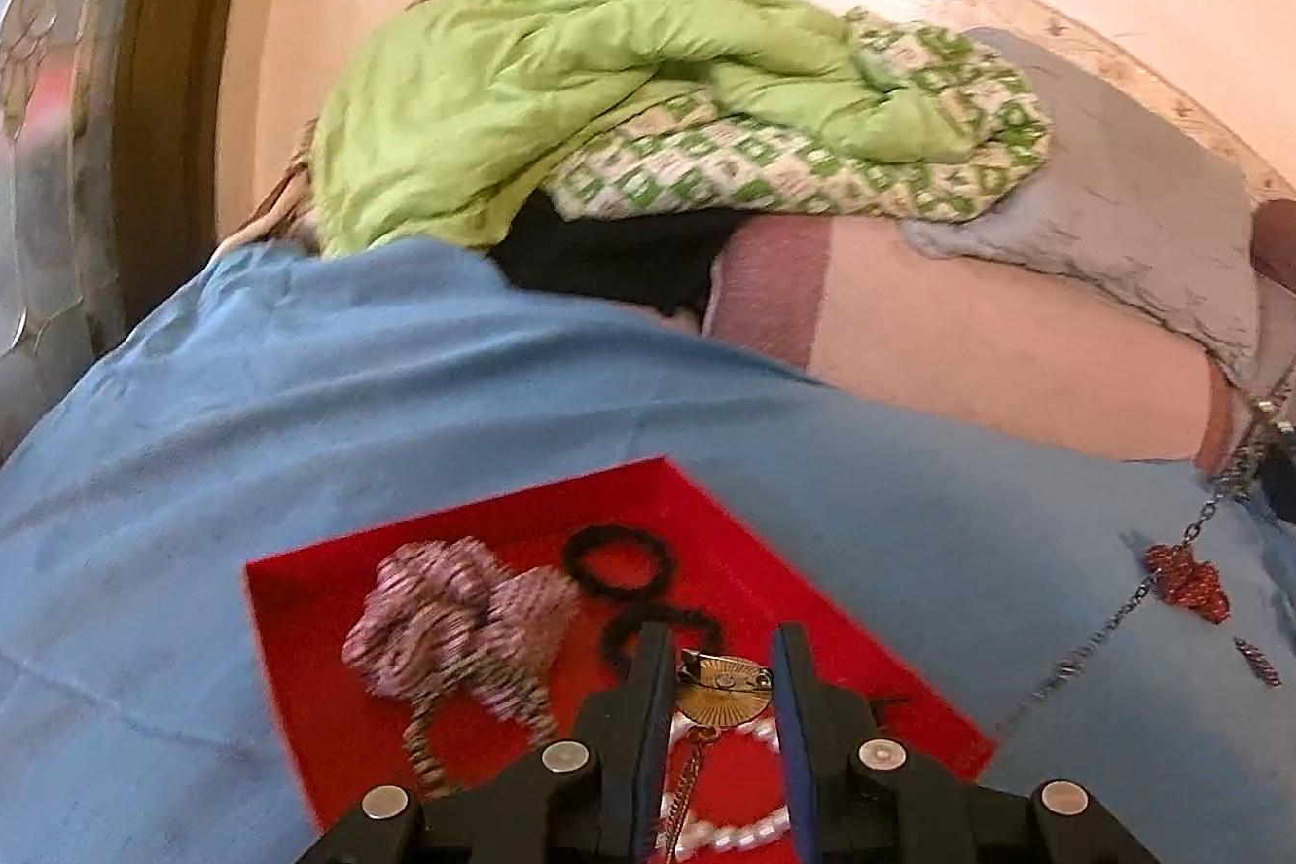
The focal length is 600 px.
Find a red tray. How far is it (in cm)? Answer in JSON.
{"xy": [339, 615], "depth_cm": 22.1}
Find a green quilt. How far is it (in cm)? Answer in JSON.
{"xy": [585, 78], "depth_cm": 50.0}
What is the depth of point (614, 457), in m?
0.39
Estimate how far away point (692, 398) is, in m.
0.49
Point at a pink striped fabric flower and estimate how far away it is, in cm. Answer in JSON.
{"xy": [455, 625], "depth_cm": 21.2}
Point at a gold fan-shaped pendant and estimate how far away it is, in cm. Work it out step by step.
Pixel: (729, 694)
Opposite edges: (718, 731), (729, 655)
Size in the image = √((729 − 718)² + (731 − 655)²) = 77 px
Physical size ≈ 1.6 cm
Distance from the camera = focal length × physical size ÷ size in the image = 600 × 1.6 ÷ 77 = 12.5 cm
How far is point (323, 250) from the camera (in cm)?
50.1
